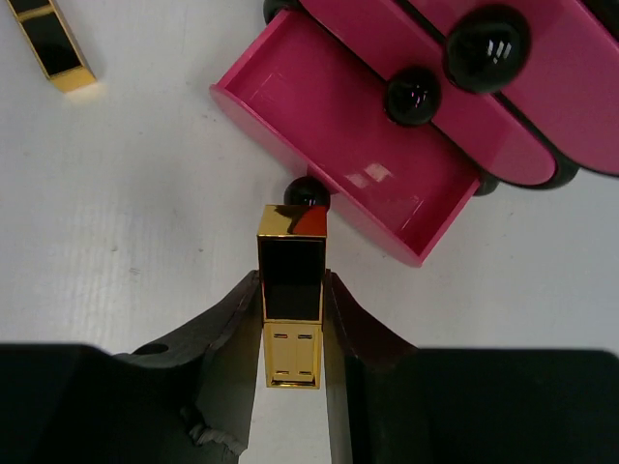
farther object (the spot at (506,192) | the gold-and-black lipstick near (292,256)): the spot at (506,192)
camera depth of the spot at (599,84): 0.13 m
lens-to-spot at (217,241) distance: 0.27 m
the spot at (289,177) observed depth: 0.28 m
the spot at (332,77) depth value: 0.27 m
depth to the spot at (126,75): 0.25 m
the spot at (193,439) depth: 0.06 m
